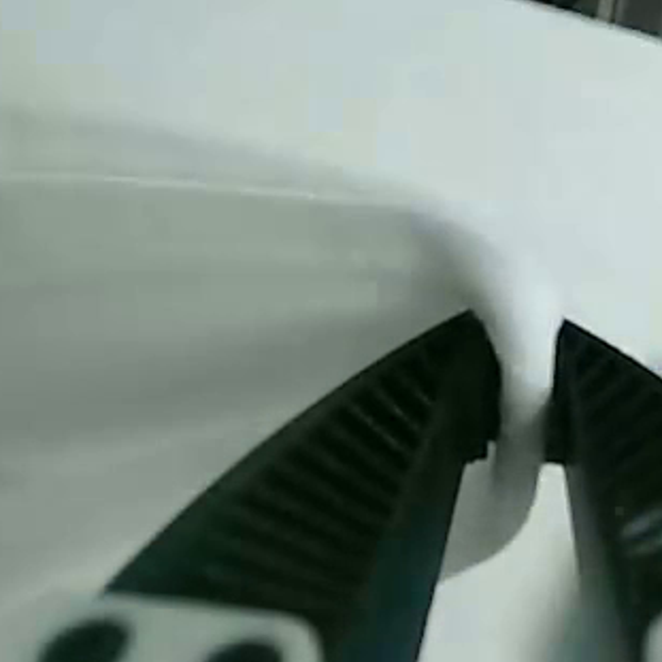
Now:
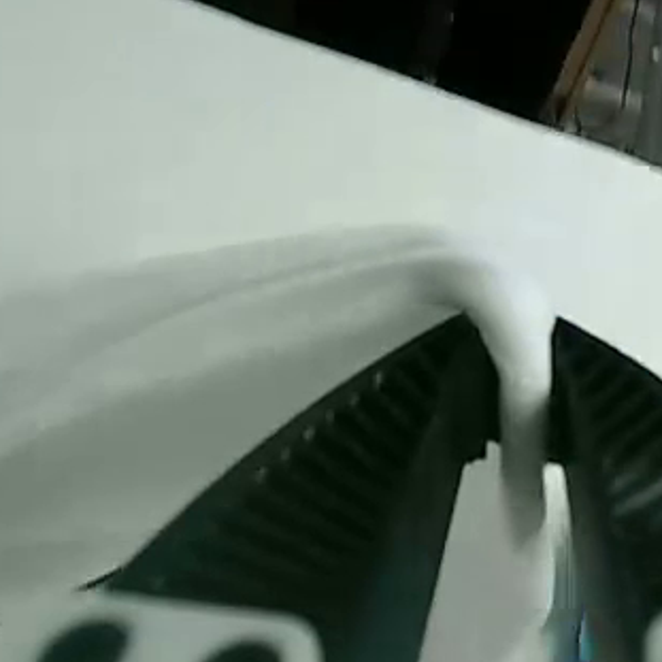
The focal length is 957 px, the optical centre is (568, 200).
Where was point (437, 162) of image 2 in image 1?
[429, 69]
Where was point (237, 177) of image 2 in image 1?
[176, 103]
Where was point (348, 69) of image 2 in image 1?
out of view
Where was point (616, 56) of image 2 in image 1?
out of view
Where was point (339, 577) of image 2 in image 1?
on the gripper
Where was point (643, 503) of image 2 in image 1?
on the gripper
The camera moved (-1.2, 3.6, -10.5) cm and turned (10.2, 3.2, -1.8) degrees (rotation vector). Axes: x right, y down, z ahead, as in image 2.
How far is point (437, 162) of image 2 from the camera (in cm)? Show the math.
Same point in image 1: (429, 69)
Lens distortion: small
With the camera's turn undone = (429, 69) rotated by (-10.2, -3.2, 1.8) degrees = (377, 235)
Shift in y = 235 - 162 = 73 px
Pixels from centre = 235 - 200 = 35 px
Depth = (focal length * move down - pixels from centre * move ahead) / shift = (957 * 3.6 - 35 * (-10.5)) / 73 = (3445.2 - (-367.5)) / 73 = 3812.7 / 73 = 52.2 cm
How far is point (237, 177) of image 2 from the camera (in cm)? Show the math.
Same point in image 1: (176, 103)
Lens distortion: small
With the camera's turn undone = (176, 103) rotated by (-10.2, -3.2, 1.8) degrees = (114, 260)
Shift in x = 114 - 237 = -123 px
Pixels from centre = 114 - 568 = -454 px
Depth = (focal length * move right - pixels from centre * move ahead) / shift = (957 * (-1.2) - (-454) * (-10.5)) / (-123) = (-1148.4 - 4767) / (-123) = -5915.4 / (-123) = 48.1 cm
